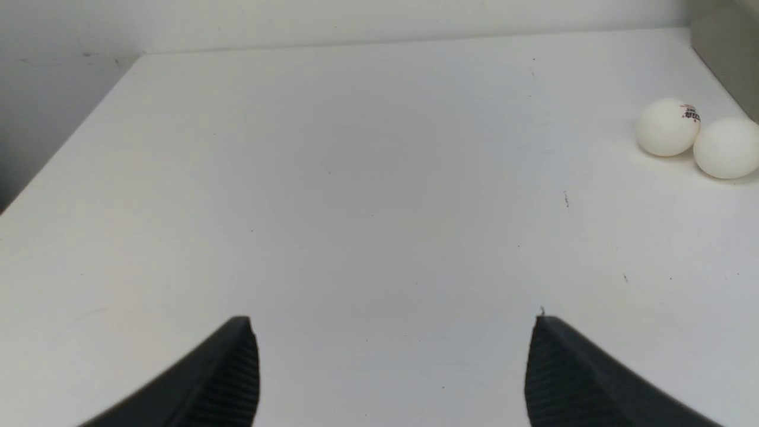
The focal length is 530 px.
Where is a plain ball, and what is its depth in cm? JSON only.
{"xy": [727, 148], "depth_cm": 33.9}
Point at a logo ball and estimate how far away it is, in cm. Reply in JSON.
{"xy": [668, 127], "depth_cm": 35.8}
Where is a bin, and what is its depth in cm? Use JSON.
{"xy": [727, 54], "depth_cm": 42.2}
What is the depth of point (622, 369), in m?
0.093
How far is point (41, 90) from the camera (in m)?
0.618
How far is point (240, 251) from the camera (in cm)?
33.1
